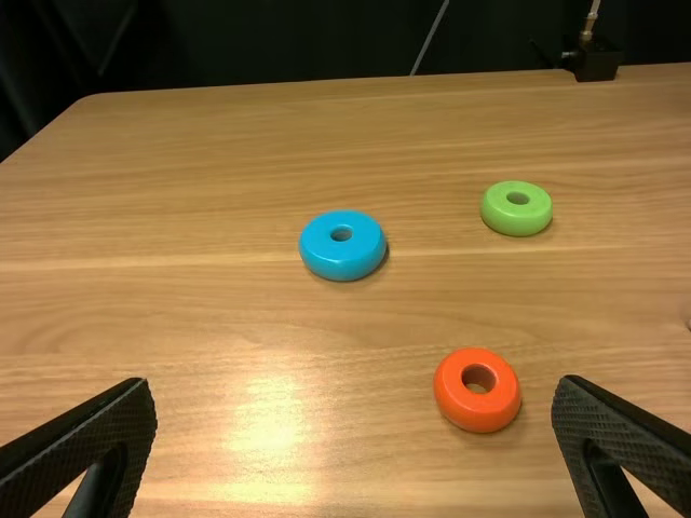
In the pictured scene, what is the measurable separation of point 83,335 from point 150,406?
235 millimetres

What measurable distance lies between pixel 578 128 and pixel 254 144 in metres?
0.338

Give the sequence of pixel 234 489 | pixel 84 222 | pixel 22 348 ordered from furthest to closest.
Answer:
pixel 84 222 > pixel 22 348 > pixel 234 489

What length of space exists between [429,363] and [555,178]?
0.228 m

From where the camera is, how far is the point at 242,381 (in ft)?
0.786

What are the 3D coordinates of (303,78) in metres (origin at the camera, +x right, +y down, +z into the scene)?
(-0.068, -0.268, 0.630)

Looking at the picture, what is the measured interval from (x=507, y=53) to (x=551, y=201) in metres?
0.388

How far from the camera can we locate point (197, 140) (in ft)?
1.520

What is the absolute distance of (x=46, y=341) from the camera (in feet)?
0.883

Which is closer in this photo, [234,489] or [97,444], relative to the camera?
[97,444]

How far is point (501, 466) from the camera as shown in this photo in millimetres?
197

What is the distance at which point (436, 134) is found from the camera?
0.441 m

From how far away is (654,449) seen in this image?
2.38 inches

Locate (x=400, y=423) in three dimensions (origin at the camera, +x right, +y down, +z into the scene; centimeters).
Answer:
(2.6, 8.6, 21.6)

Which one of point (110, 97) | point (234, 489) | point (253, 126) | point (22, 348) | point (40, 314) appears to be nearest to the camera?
point (234, 489)

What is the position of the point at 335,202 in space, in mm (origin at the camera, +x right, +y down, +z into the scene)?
(-12, -47, 363)

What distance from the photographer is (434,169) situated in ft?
1.286

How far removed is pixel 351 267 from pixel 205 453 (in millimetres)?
139

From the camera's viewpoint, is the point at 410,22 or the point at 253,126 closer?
the point at 253,126

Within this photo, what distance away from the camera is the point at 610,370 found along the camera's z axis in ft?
0.756

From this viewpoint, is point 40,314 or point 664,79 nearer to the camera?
point 40,314

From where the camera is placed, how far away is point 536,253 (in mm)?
303

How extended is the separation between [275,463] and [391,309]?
0.114 m
